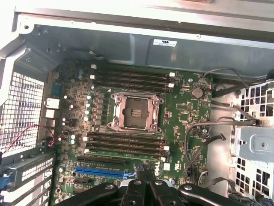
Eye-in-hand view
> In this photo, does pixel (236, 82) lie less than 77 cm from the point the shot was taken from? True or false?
True
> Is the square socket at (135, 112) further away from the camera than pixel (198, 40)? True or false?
True
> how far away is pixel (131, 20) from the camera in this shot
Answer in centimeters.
About 18.4 cm
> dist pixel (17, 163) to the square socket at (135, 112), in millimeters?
About 198 mm
